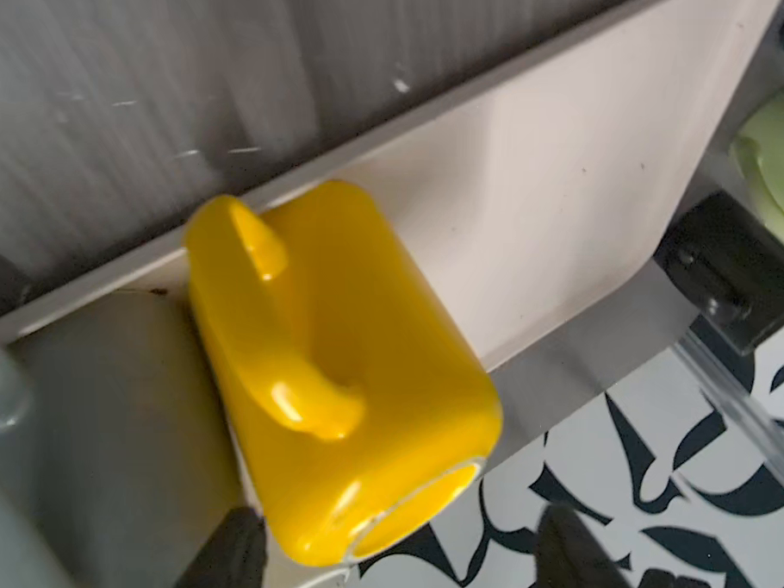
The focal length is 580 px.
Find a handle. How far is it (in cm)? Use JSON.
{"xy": [239, 256], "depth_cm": 14.5}
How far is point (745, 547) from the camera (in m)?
0.776
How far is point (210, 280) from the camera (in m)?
0.145
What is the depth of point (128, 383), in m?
0.172
